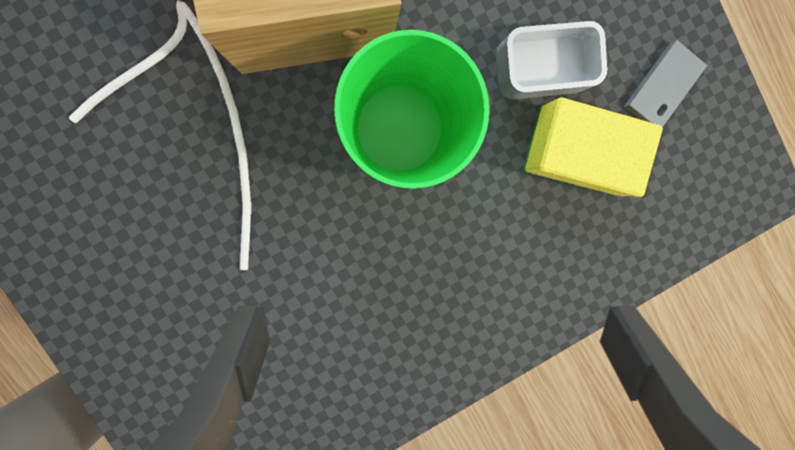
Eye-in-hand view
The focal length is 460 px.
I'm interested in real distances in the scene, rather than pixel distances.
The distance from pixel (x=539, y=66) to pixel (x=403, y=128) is 0.123 m.
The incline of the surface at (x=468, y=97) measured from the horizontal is 86°.
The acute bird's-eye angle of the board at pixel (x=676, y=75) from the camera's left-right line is 54°.
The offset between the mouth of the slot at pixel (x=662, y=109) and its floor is 0.007 m.
